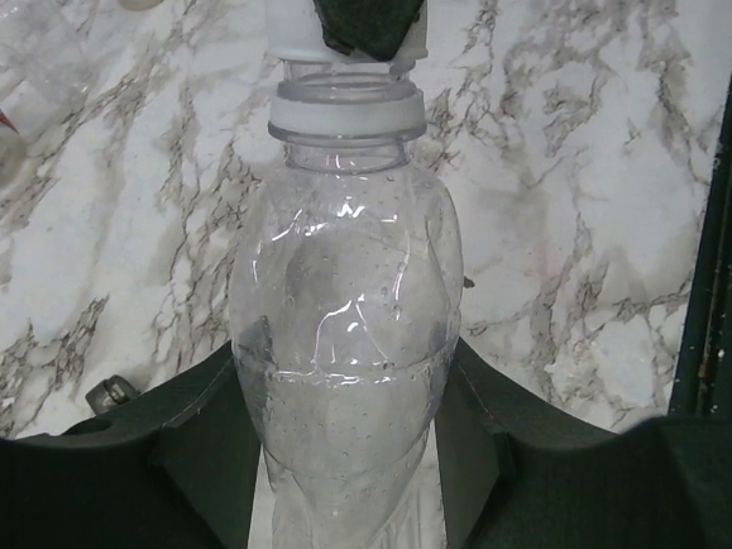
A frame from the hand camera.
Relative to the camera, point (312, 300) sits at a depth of 9.5 cm.
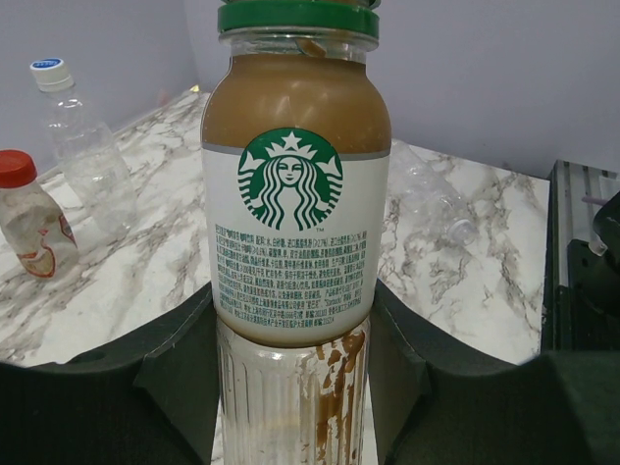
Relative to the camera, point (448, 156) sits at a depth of 67.1 cm.
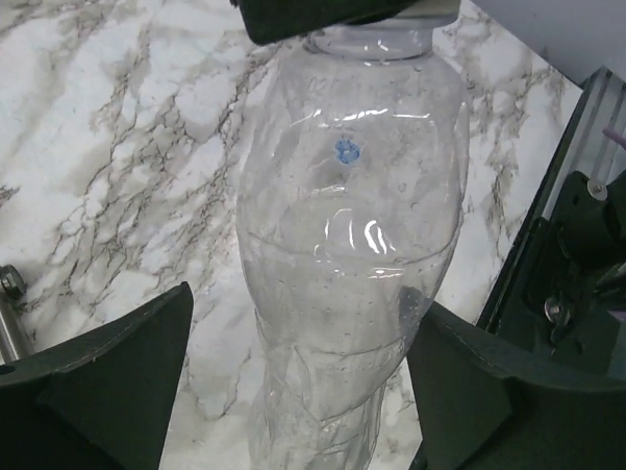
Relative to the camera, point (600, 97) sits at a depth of 57.2 cm.
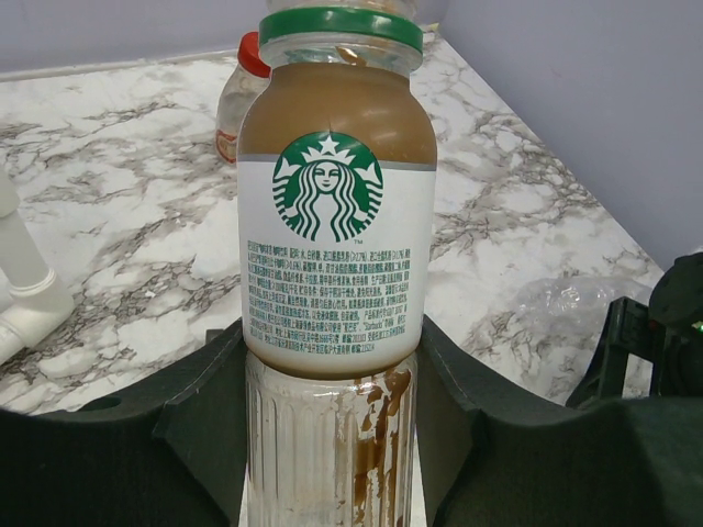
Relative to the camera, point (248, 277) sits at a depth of 10.6 cm.
